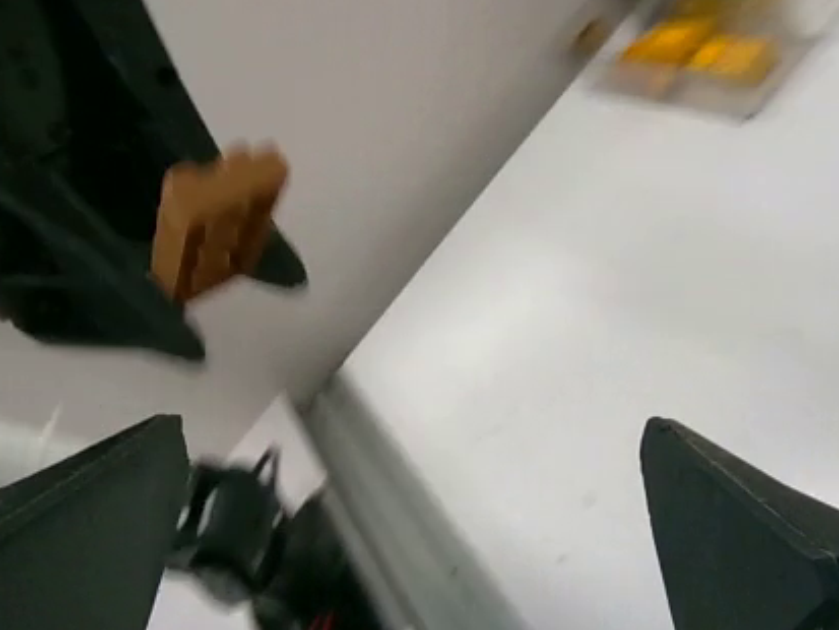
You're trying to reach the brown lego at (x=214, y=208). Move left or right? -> left
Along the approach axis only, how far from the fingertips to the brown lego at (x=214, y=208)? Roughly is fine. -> 65mm
